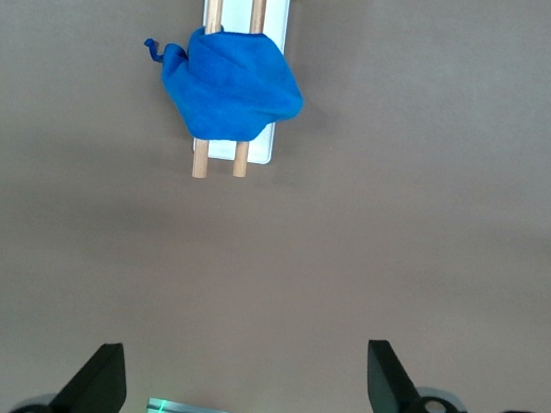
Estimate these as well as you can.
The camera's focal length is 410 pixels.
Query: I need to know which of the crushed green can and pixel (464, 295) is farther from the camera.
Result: No crushed green can in this image
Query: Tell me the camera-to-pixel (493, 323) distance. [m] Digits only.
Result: 0.62
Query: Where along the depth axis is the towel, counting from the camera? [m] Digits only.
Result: 0.41
